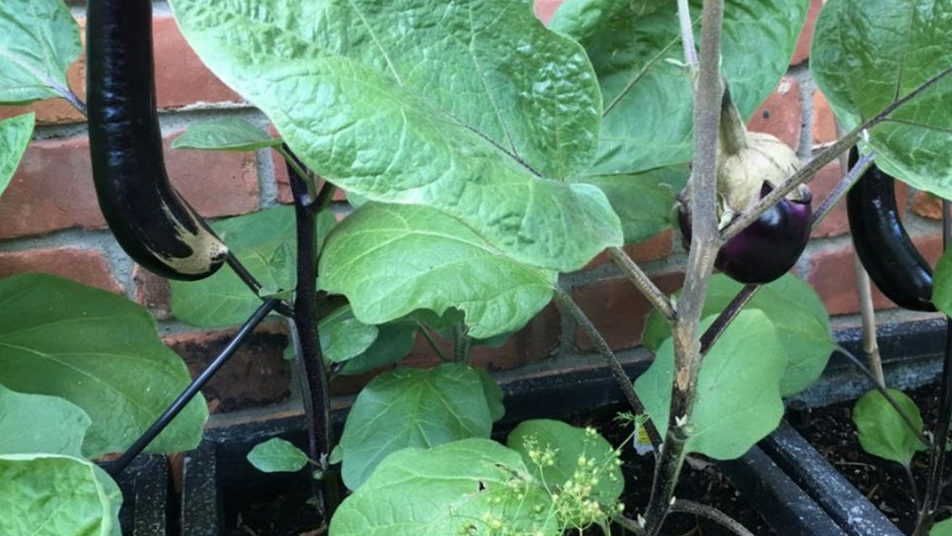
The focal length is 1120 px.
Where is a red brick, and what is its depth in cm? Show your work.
Pixel: (75, 196)
Endpoints: (2, 198), (255, 175)
Span in pixels = √((255 - 2)² + (198 - 175)²) = 254 px
True span ≈ 22.7 cm
Distance = focal length · true span / span in pixels = 1120 · 22.7 / 254 = 100.1 cm
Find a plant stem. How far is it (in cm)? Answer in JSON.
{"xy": [695, 263], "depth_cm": 66.2}
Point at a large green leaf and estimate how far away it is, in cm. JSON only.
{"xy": [411, 80], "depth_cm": 56.8}
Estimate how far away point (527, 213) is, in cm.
53.2
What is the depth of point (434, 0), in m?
0.575
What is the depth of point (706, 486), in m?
1.017
